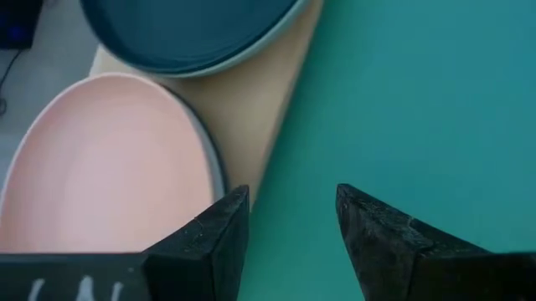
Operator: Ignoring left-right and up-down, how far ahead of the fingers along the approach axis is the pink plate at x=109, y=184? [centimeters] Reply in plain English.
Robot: Counting only the direction the gripper points, the pink plate at x=109, y=184 is ahead of the jaw tips by 11.0 cm.
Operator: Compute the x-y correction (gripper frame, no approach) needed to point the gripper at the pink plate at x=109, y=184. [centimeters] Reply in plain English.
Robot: To line the gripper up with the pink plate at x=109, y=184 in its own frame, it should move 14.8 cm to the left and 4.9 cm down.
